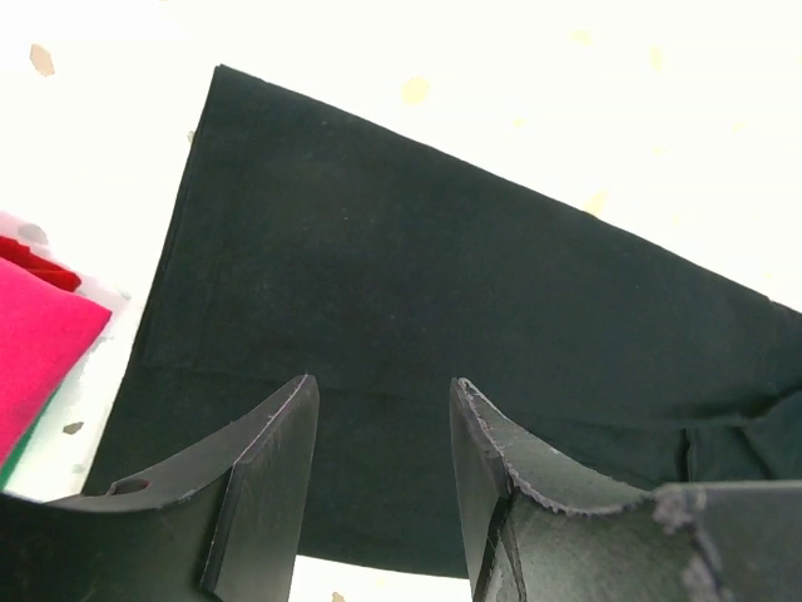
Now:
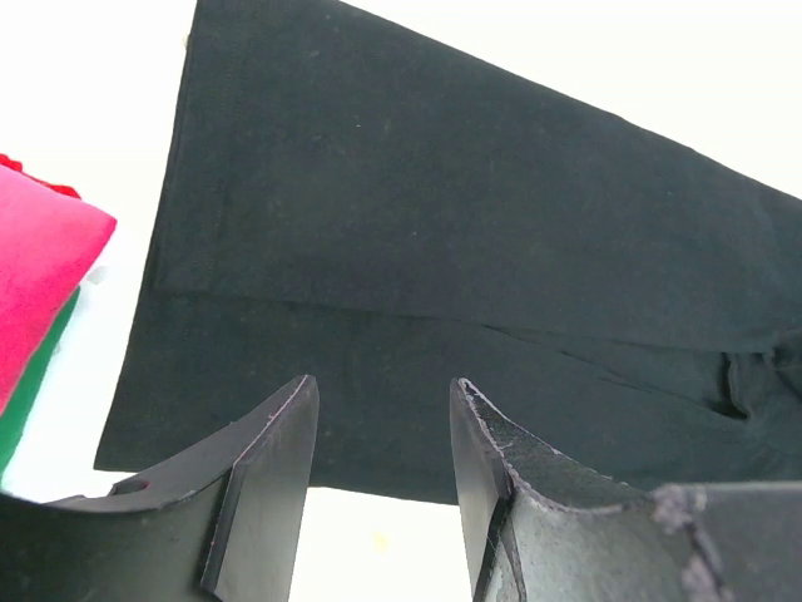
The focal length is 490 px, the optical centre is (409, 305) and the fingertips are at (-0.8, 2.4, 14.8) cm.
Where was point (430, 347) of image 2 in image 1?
[401, 423]
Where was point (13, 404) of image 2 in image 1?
[6, 466]
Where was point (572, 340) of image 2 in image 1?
[537, 420]
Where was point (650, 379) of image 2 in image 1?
[611, 458]
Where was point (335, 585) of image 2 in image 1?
out of view
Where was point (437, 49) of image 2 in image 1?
[426, 152]
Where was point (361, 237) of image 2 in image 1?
[341, 320]
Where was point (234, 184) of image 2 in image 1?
[225, 269]
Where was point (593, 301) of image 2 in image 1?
[558, 384]
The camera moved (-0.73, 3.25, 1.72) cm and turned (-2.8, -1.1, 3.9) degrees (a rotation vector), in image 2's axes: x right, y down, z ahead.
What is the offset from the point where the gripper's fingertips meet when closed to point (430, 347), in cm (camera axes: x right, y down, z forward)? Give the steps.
Same point in image 1: (401, 423)
Lens distortion: small
Without the rotation = (401, 423) rotated by (2.8, 1.1, -3.9) degrees = (418, 398)
Parallax in y = 398 - 347 = 51 px
Pixels from centre = 398 - 305 = 93 px
Depth = (focal length * move down - pixels from centre * move ahead) / parallax = (490 * 3.25 - 93 * 1.72) / 51 = (1592.5 - 159.96) / 51 = 1432.54 / 51 = 28.1 cm
Right of the camera = (x - centre x) * depth / focal length = (430 - 409) * 28.1 / 490 = 1.2 cm
Down from the camera = (y - centre y) * depth / focal length = (347 - 305) * 28.1 / 490 = 2.4 cm
Offset = (right, down, depth) - fingertips = (1.2, 2.4, 28.1) - (-0.8, 2.4, 14.8) = (2.0, 0.0, 13.3) cm
Between the fingers? no
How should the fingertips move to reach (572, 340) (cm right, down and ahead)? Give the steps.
Same point in image 1: (537, 420)
Lens distortion: small
Without the rotation = (537, 420) rotated by (2.8, 1.1, -3.9) degrees = (552, 386)
Parallax in y = 386 - 340 = 46 px
Pixels from centre = 386 - 305 = 81 px
Depth = (focal length * move down - pixels from centre * move ahead) / parallax = (490 * 3.25 - 81 * 1.72) / 46 = (1592.5 - 139.32) / 46 = 1453.18 / 46 = 31.6 cm
Right of the camera = (x - centre x) * depth / focal length = (572 - 409) * 31.6 / 490 = 10.5 cm
Down from the camera = (y - centre y) * depth / focal length = (340 - 305) * 31.6 / 490 = 2.3 cm
Offset = (right, down, depth) - fingertips = (10.5, 2.3, 31.6) - (-0.8, 2.4, 14.8) = (11.3, -0.1, 16.8) cm
Between the fingers? no
